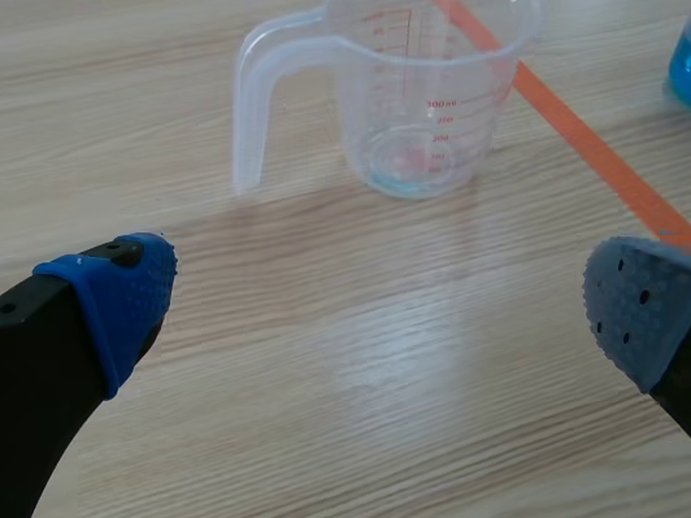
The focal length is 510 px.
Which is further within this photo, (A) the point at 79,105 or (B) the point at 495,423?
(A) the point at 79,105

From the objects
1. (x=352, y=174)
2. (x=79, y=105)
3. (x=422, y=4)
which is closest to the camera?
(x=422, y=4)

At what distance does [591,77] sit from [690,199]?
11.7cm

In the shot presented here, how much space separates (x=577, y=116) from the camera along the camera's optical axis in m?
0.315

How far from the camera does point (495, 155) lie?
29.3 centimetres

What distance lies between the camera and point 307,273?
242 millimetres

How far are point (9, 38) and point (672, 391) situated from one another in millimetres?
483

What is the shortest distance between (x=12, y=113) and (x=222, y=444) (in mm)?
277

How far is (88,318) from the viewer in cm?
8.5

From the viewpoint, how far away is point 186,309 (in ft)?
0.755

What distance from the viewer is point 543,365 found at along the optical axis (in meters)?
0.210

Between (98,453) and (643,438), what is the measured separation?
0.205m

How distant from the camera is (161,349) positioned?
0.216 m

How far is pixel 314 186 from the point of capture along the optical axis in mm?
280

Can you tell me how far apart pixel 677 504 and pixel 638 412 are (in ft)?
0.109

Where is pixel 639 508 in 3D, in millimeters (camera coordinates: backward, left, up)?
(-175, -101, -86)

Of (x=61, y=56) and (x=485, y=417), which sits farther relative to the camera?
(x=61, y=56)

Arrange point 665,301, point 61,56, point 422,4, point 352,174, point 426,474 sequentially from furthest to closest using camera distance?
point 61,56 > point 352,174 > point 422,4 > point 426,474 > point 665,301

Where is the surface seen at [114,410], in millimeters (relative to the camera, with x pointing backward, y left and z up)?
(-199, 92, -61)

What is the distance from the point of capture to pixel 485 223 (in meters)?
0.261

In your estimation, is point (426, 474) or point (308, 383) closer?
point (426, 474)

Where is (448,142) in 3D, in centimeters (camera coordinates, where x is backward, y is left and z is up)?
(-23.3, -4.7, 5.3)

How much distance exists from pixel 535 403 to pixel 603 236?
0.330ft
